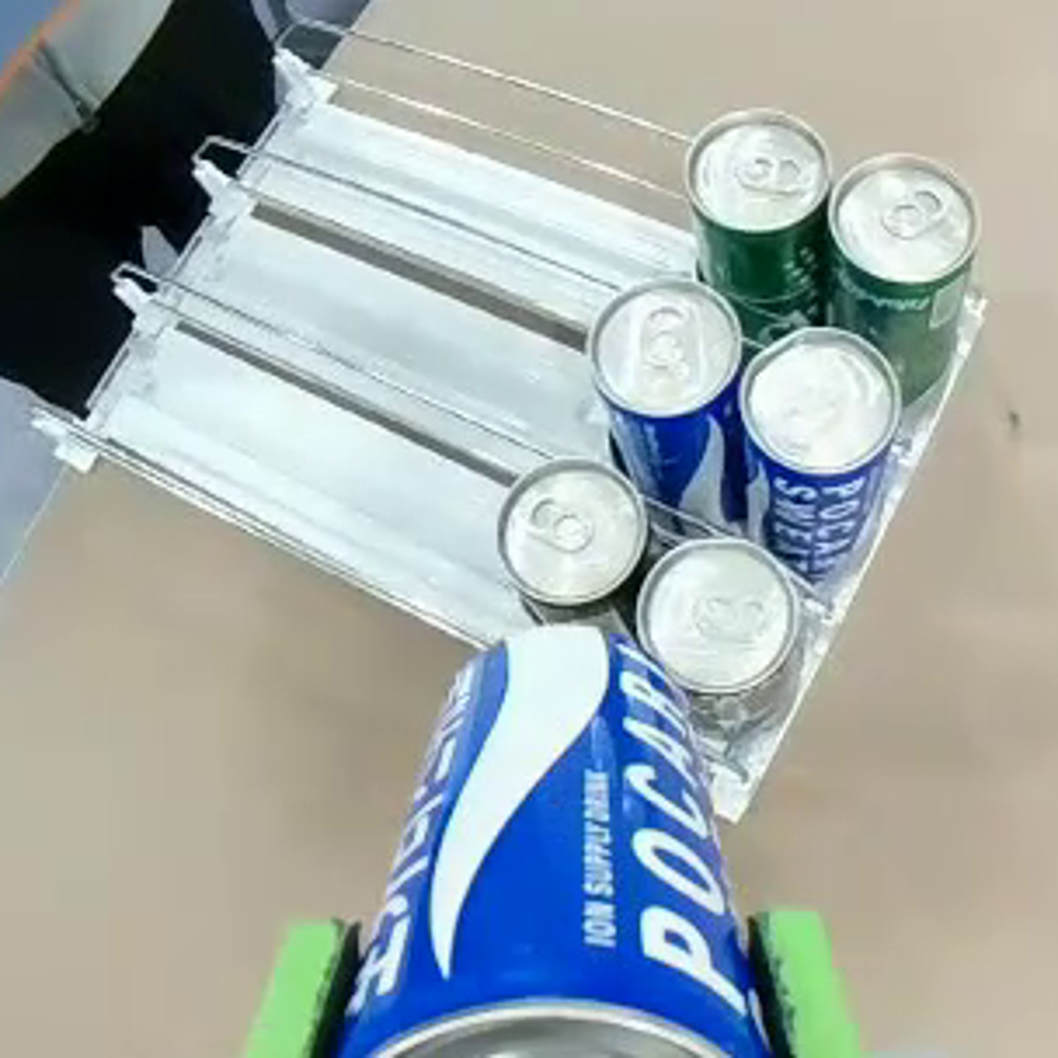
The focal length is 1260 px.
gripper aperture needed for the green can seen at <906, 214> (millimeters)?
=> 47
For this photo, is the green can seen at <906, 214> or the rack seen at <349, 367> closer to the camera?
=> green can
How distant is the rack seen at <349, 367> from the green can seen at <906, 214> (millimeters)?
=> 281
